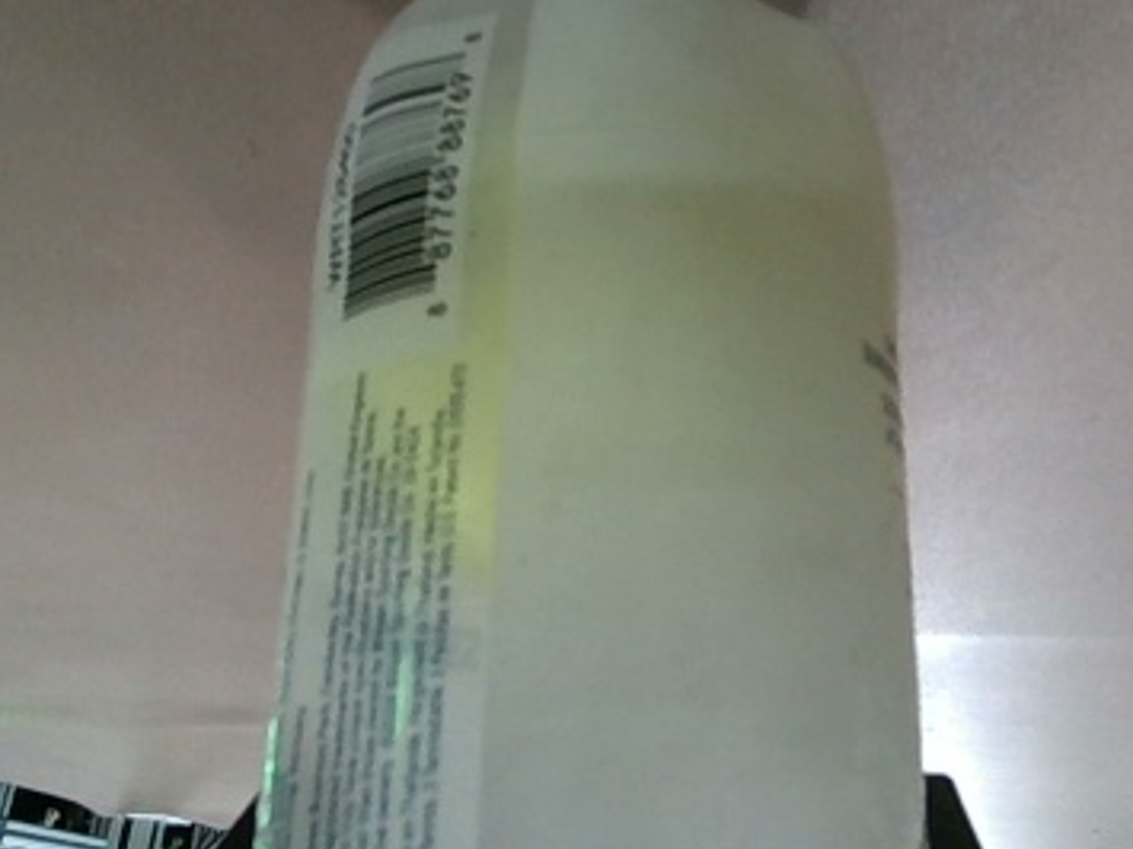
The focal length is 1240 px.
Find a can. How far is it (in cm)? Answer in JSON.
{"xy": [601, 608], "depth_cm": 11.2}
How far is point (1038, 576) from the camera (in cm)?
41.4
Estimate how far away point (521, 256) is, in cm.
12.2
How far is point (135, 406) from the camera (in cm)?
32.5
